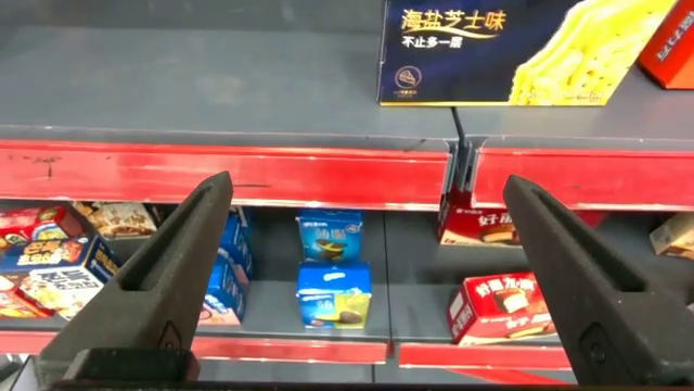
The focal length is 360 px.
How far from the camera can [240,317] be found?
545 mm

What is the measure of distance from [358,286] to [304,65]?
0.290 metres

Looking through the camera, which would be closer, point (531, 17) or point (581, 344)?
point (581, 344)

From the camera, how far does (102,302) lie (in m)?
0.072

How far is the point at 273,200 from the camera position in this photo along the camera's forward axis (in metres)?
0.245

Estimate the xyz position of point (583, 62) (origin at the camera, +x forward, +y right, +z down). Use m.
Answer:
(0.224, 0.152, -0.084)

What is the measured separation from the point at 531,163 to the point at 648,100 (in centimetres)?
11.2

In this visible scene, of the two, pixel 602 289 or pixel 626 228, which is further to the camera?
pixel 626 228

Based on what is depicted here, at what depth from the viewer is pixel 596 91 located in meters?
0.238

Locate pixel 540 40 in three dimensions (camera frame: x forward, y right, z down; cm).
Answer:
(21.4, 11.8, -9.4)

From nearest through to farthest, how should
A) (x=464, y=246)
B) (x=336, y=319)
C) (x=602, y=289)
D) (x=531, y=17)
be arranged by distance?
(x=602, y=289), (x=531, y=17), (x=336, y=319), (x=464, y=246)

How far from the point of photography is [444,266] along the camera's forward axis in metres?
0.615

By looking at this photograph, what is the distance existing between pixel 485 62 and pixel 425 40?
0.042 m

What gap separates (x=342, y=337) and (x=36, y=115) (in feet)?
1.499

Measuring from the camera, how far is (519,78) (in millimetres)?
233

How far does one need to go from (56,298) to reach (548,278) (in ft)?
2.076

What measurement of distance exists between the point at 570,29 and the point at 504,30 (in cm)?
3.9

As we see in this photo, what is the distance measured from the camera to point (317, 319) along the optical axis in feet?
1.704

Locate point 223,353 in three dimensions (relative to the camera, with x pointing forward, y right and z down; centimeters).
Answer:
(55.3, -19.1, 24.9)

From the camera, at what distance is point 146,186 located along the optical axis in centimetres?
24.2

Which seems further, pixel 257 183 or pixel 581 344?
pixel 257 183

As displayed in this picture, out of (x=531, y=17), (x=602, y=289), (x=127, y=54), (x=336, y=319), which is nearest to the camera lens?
(x=602, y=289)

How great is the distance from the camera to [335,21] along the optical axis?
32.6cm
